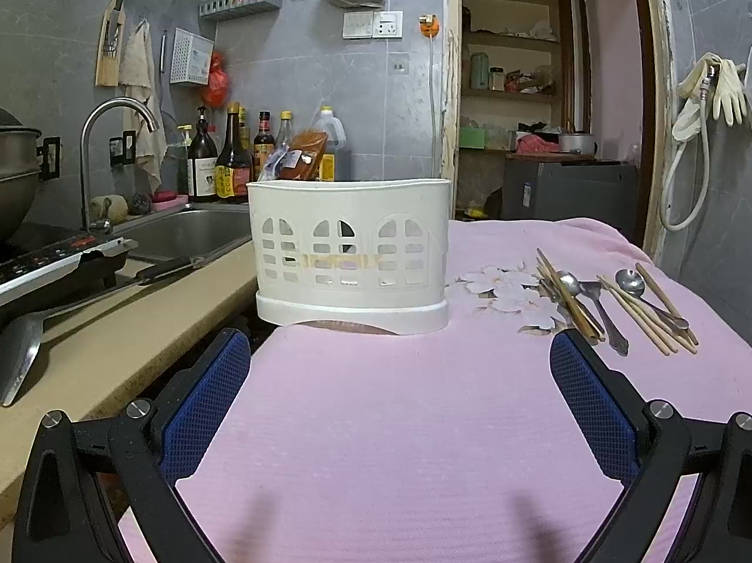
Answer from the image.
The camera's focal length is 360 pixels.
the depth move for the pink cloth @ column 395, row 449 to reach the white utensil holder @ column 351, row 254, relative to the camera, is farther
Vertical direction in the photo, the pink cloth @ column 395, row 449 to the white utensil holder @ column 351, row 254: up.
